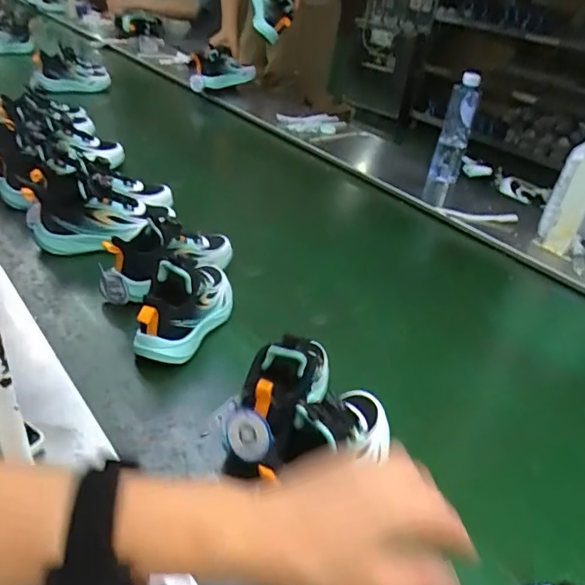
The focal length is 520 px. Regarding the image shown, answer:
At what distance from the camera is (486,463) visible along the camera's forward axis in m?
0.946

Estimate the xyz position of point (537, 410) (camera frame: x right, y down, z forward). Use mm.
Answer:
(432, 207, 920)

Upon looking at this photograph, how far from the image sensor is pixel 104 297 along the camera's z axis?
72.5 centimetres

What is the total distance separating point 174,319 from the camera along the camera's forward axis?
0.615 metres

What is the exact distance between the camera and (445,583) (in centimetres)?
27.4

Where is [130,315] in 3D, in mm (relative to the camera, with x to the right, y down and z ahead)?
(-223, 32, 721)

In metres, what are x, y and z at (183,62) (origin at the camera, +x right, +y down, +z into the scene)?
(-0.369, -0.778, 1.765)

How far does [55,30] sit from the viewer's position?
214.2 cm

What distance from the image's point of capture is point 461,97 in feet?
3.638

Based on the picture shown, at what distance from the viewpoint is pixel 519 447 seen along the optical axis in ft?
2.984

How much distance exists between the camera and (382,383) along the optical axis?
103.9 centimetres

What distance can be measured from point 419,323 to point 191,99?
106.9 cm

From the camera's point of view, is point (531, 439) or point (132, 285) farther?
point (531, 439)

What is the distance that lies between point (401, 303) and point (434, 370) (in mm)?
149

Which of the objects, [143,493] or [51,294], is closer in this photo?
[143,493]

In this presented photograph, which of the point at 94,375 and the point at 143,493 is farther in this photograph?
the point at 94,375

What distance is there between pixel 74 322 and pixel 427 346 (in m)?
0.644

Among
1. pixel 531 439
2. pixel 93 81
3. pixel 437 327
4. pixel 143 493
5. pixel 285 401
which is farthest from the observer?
pixel 93 81

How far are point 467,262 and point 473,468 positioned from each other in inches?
15.14

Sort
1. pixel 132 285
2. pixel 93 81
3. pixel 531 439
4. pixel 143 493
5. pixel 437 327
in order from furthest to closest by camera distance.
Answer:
pixel 93 81
pixel 437 327
pixel 531 439
pixel 132 285
pixel 143 493

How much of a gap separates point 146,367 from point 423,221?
731mm

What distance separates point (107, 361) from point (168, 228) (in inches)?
8.01

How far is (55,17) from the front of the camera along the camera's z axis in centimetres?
212.9
